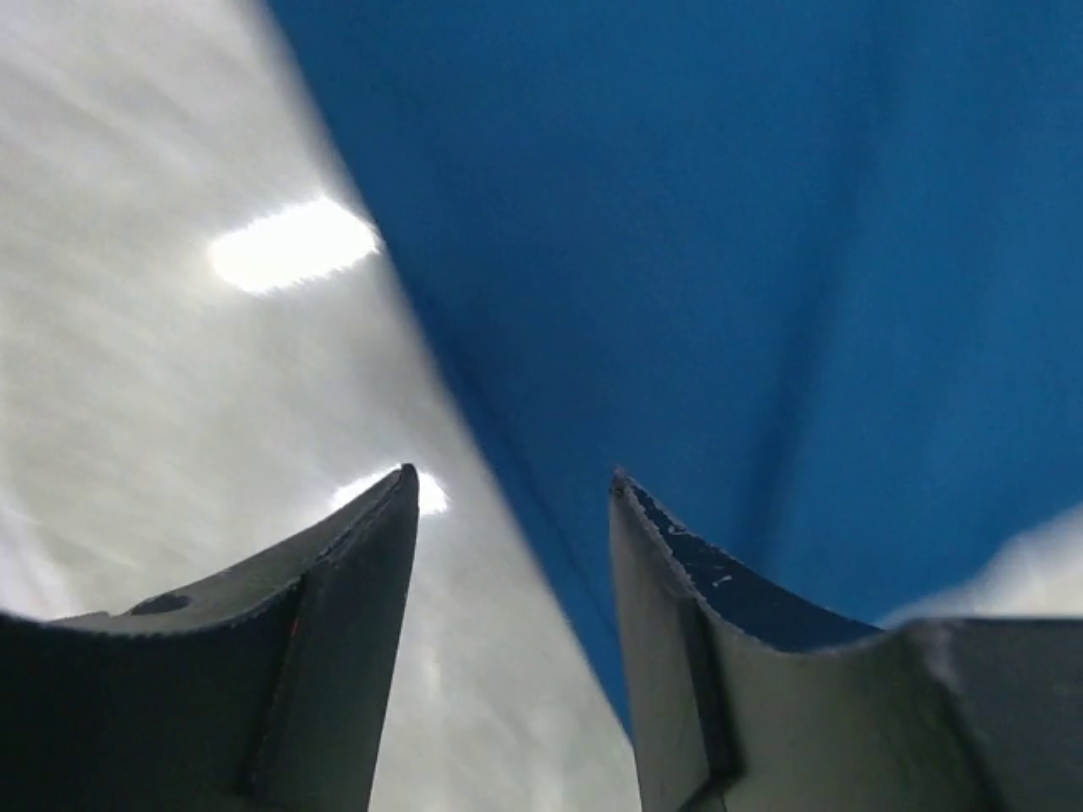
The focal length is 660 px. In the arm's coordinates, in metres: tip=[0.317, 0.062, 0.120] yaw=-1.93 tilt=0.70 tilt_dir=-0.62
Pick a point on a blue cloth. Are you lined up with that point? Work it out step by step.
Blue cloth: pixel (747, 252)
Where the gripper would land if lowered vertically: (465, 394)
Error right in the image ≈ 0.115 m
Error up in the image ≈ 0.056 m
Image right, in the arm's axes = (cos(yaw), sin(yaw)) = (cos(-1.93), sin(-1.93)) = (-0.352, -0.936)
Image up, in the arm's axes = (-sin(yaw), cos(yaw)) = (0.936, -0.352)
Move = error right × image right + error up × image up = 0.115 × (-0.352, -0.936) + 0.056 × (0.936, -0.352) = (0.012, -0.127) m
Target = tip + move = (0.317, 0.062) + (0.012, -0.127) = (0.329, -0.065) m
Distance to move = √(0.012² + (-0.127)²) = 0.128 m
Lined up (within 0.02 m)? 0.128 ≥ 0.02, so no
